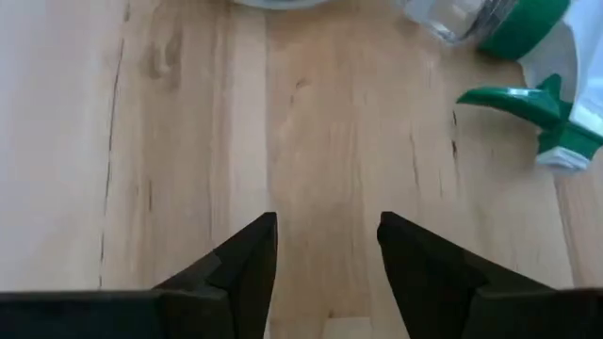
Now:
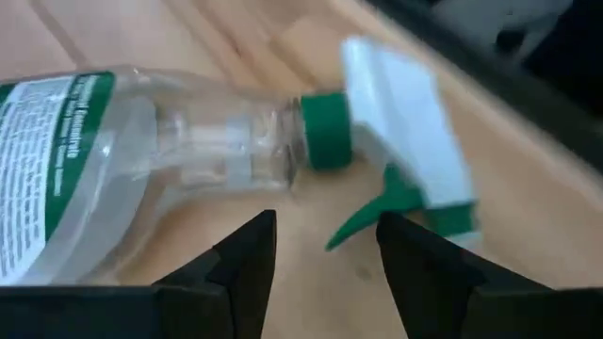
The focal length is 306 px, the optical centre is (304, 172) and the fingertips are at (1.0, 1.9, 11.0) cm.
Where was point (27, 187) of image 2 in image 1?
out of view
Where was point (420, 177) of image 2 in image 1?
[577, 100]
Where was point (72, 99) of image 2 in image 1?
out of view
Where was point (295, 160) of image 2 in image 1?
[478, 27]
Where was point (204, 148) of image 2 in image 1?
out of view
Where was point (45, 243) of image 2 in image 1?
out of view
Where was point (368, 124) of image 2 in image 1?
[571, 32]
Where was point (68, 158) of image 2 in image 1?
out of view
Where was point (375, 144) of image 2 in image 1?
[566, 52]
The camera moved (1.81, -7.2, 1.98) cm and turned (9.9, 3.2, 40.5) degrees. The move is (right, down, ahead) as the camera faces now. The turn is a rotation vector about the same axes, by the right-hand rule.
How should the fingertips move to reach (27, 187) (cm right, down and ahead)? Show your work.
In image 1: out of view, so can't triangulate
Estimated depth: about 11.6 cm
Right of the camera = (x - centre x) * depth / focal length = (27 - 304) * 11.6 / 306 = -10.5 cm
Down from the camera = (y - centre y) * depth / focal length = (187 - 172) * 11.6 / 306 = 0.6 cm
Offset = (right, down, depth) - fingertips = (-10.5, 0.6, 11.6) - (1.0, 1.9, 11.0) = (-11.5, -1.3, 0.6) cm
Would the fingertips close on that exact spot? no
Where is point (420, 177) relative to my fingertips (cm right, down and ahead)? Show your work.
In image 1: (577, 100)
Lens distortion: small
Without the rotation = (577, 100) rotated by (-9.9, -3.2, -40.5) degrees = (450, 15)
Shift in y = 15 - 177 = -162 px
Pixels from centre = 15 - 172 = -157 px
Depth = (focal length * move down - pixels from centre * move ahead) / shift = (306 * (-7.2) - (-157) * 1.98) / (-162) = (-2203.2 - (-310.86)) / (-162) = -1892.34 / (-162) = 11.7 cm
Right of the camera = (x - centre x) * depth / focal length = (420 - 304) * 11.7 / 306 = 4.4 cm
Down from the camera = (y - centre y) * depth / focal length = (177 - 172) * 11.7 / 306 = 0.2 cm
Offset = (right, down, depth) - fingertips = (4.4, 0.2, 11.7) - (1.0, 1.9, 11.0) = (3.4, -1.7, 0.7) cm
Would the fingertips close on that exact spot? maybe
